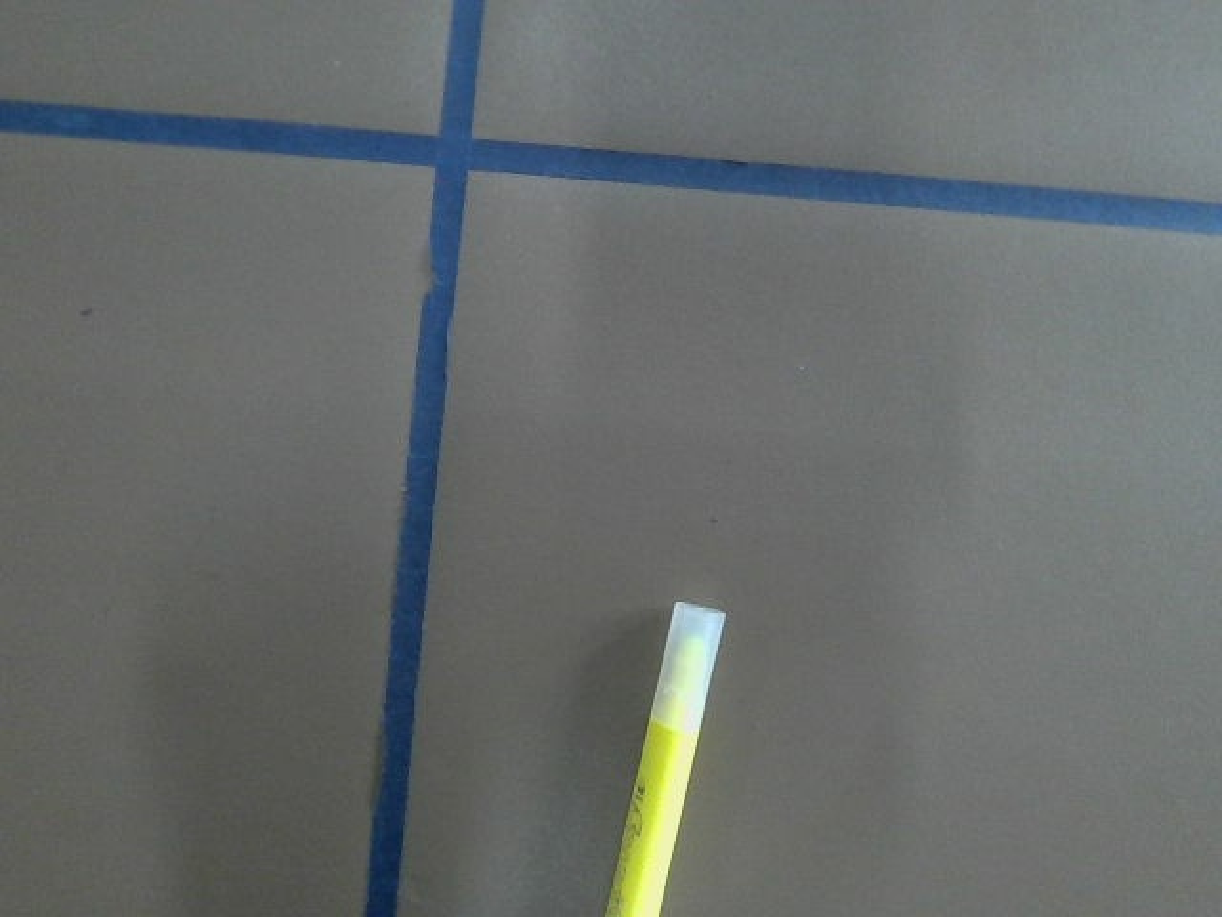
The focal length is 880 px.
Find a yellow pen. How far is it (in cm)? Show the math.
Location: (655, 810)
Endpoints: (642, 758), (690, 769)
Size in the image = √((690 - 642)² + (769 - 758)²) = 49 px
Actual size ≈ 1.5 cm
Distance = focal length × actual size / size in the image = 880 × 1.5 / 49 = 26.9 cm
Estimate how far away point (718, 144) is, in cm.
28.0
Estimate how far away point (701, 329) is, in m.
0.279
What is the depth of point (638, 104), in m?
0.280
